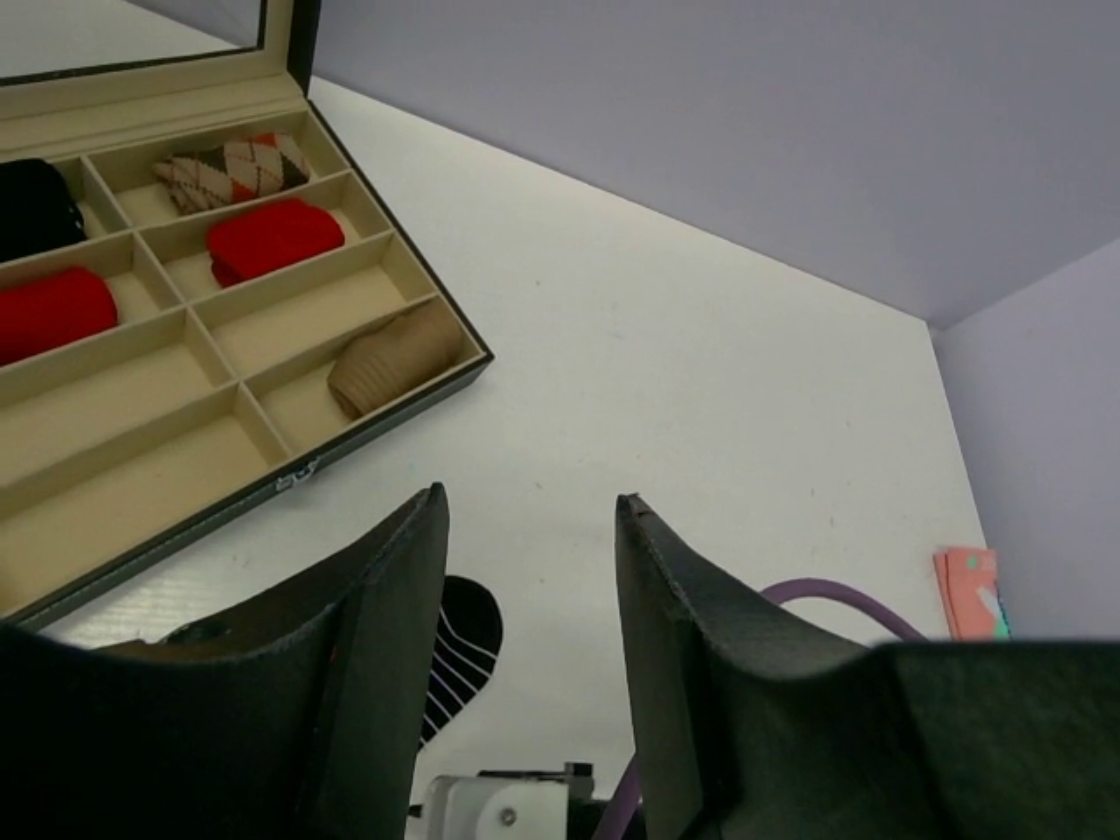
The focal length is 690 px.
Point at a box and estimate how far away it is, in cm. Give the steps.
Location: (158, 427)
Opposite edges: (43, 76), (255, 504)
Size in the image = √((255 - 43)² + (504 - 76)²) = 478 px
Actual size ≈ 28.6 cm
Distance from the camera = focal length · actual size / size in the image = 690 · 28.6 / 478 = 41.3 cm
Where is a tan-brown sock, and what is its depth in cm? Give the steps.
Location: (387, 363)
Opposite edges: (330, 391), (459, 327)
Size in the image = √((459 - 330)² + (391 - 327)²) = 144 px
Actual size ≈ 10.0 cm
Distance from the camera = focal length · actual size / size in the image = 690 · 10.0 / 144 = 47.9 cm
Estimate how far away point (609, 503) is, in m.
0.575
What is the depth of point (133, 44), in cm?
51.9
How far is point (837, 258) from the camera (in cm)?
82.8
